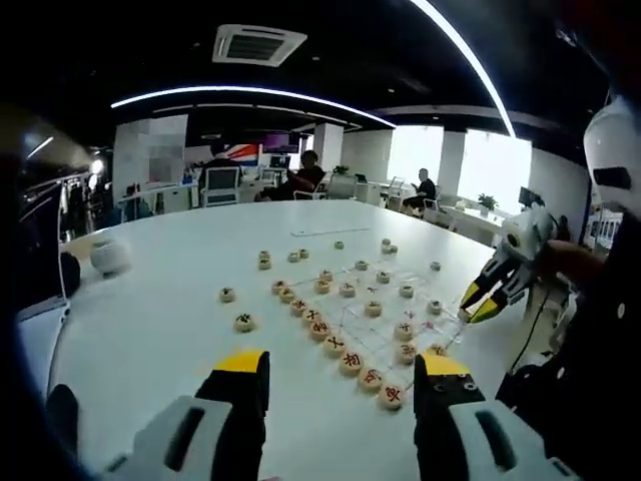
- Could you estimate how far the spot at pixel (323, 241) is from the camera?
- About 57.6 cm
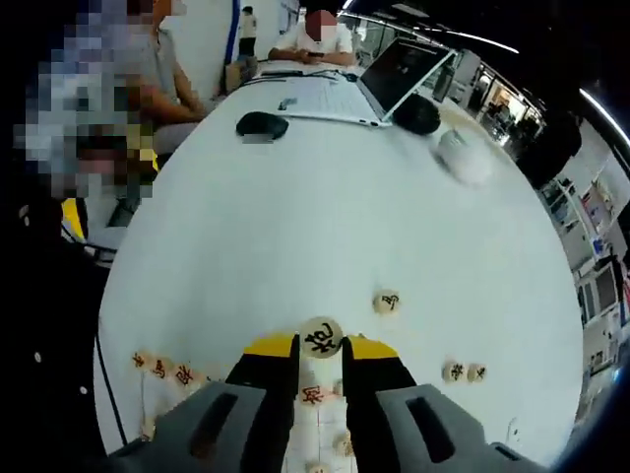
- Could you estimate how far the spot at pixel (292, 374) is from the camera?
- About 7.0 cm
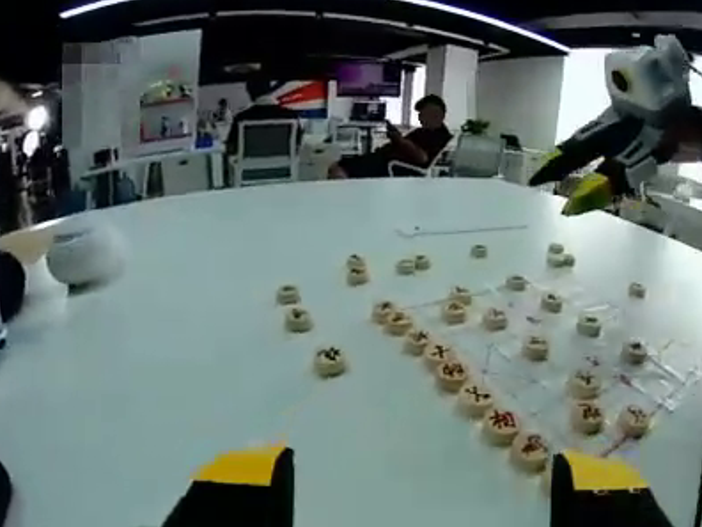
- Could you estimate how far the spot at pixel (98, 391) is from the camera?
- About 25.5 cm
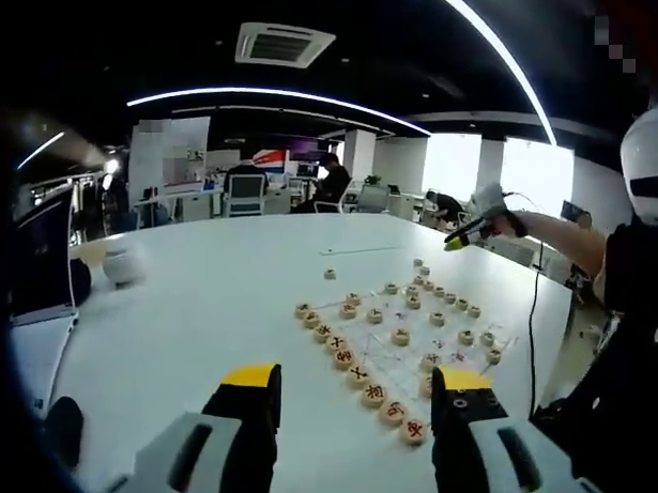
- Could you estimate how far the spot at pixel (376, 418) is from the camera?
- About 16.8 cm
